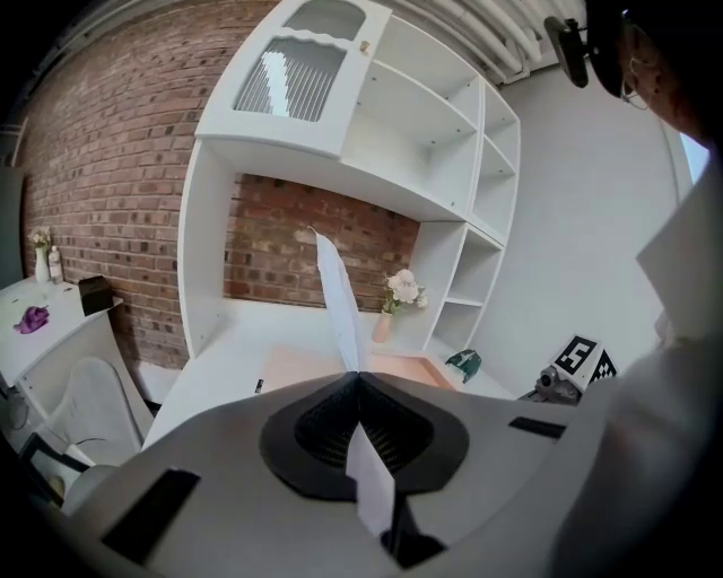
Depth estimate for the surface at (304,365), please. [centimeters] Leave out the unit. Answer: 41.7
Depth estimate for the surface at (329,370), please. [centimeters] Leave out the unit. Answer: 43.2
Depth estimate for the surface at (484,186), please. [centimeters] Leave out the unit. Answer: 61.8
